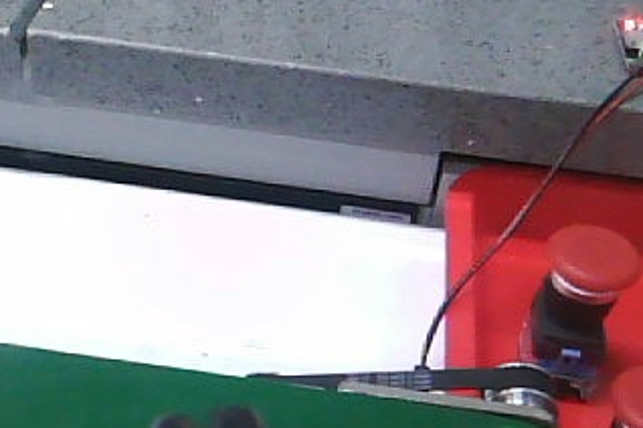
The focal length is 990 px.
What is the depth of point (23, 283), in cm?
50.1
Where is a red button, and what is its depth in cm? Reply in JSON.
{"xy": [597, 261], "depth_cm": 40.8}
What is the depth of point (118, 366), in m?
0.368
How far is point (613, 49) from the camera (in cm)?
50.8
